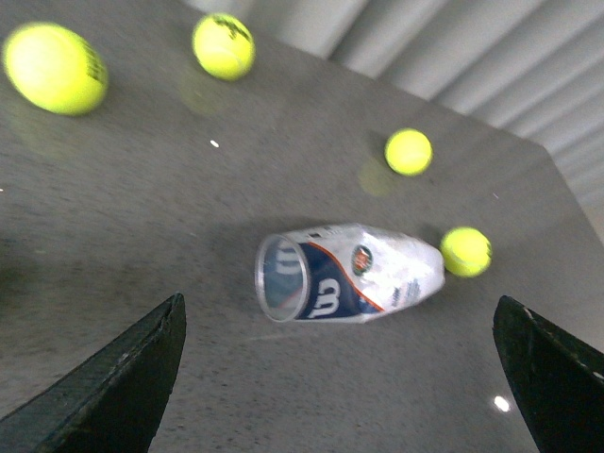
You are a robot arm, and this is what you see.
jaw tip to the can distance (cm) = 24.6
